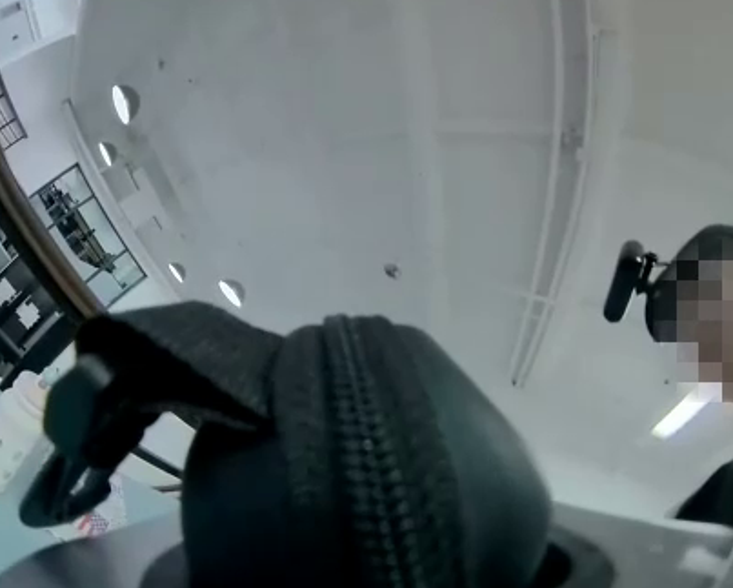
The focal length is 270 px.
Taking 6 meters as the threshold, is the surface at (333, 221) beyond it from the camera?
no
